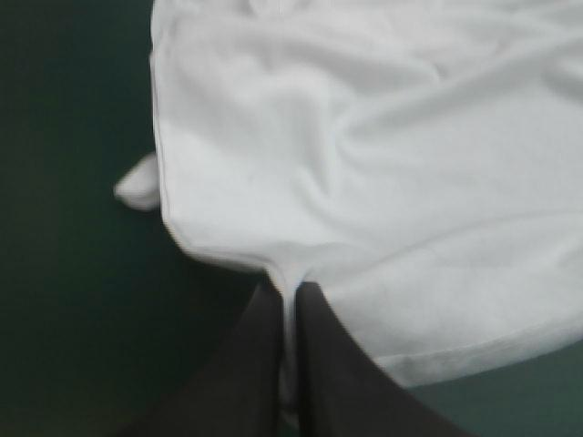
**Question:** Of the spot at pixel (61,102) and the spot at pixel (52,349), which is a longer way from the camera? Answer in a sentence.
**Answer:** In terms of distance to the camera, between the spot at pixel (61,102) and the spot at pixel (52,349) the larger belongs to the spot at pixel (61,102).

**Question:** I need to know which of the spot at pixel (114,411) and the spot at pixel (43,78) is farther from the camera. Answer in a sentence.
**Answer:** Of the spot at pixel (114,411) and the spot at pixel (43,78), the one with the larger depth is the spot at pixel (43,78).

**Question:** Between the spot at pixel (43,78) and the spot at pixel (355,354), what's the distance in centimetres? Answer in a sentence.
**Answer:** In the real scene, the spot at pixel (43,78) and the spot at pixel (355,354) are separated by 29.8cm, point to point.

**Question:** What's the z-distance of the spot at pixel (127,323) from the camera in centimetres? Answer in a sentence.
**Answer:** The distance between the lens and the spot at pixel (127,323) is 24.2cm.

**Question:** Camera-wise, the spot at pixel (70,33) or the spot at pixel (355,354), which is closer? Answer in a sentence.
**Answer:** For the spot at pixel (70,33) versus the spot at pixel (355,354), closer to the camera is the spot at pixel (355,354).

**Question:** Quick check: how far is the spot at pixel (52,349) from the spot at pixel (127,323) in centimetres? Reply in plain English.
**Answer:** Straight-line distance, the spot at pixel (52,349) to the spot at pixel (127,323): 3.9cm.

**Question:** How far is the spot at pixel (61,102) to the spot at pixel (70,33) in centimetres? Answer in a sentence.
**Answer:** The Euclidean distance from the spot at pixel (61,102) to the spot at pixel (70,33) measures 5.6cm.

